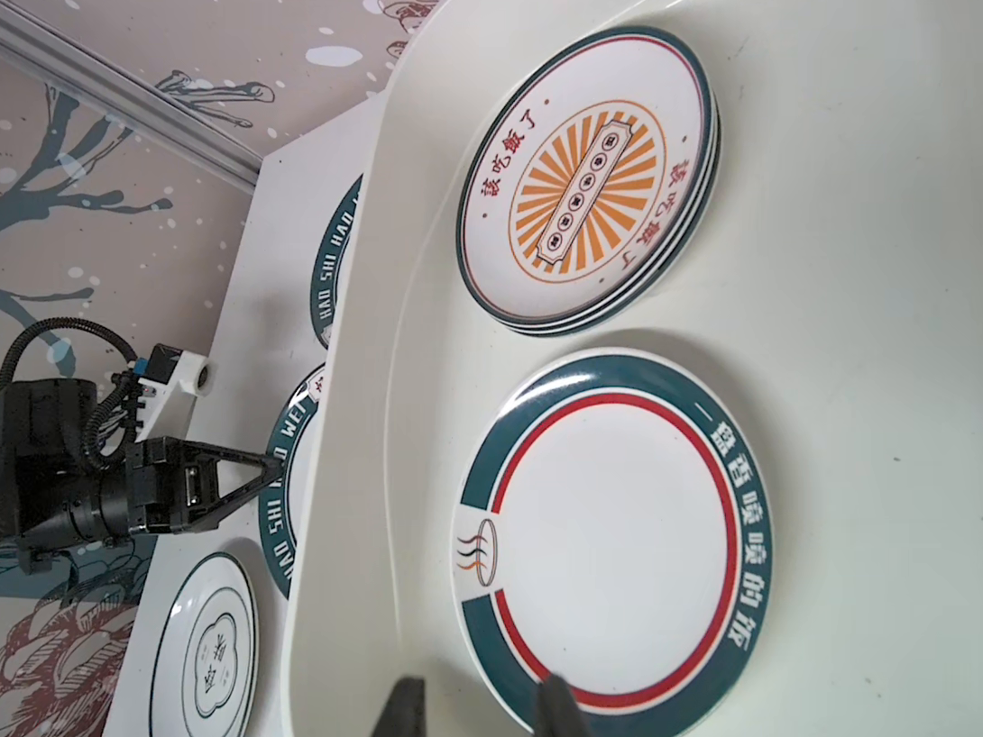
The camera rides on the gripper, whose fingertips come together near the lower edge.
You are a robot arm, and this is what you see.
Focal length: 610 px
[request] left/right distance from the fingertips to the red-ringed plate seen at 617,558
[reply] right 7.2 cm
[request] left/right distance from the fingertips to the sunburst plate seen at 590,188
[reply] right 7.2 cm
[request] How far does the hand have to reach forward to get level with the sunburst plate seen at 590,188?
[reply] 30.9 cm
[request] Given the gripper's current pointing direction, how far ahead of the fingertips is the red-ringed plate seen at 617,558?
[reply] 16.4 cm
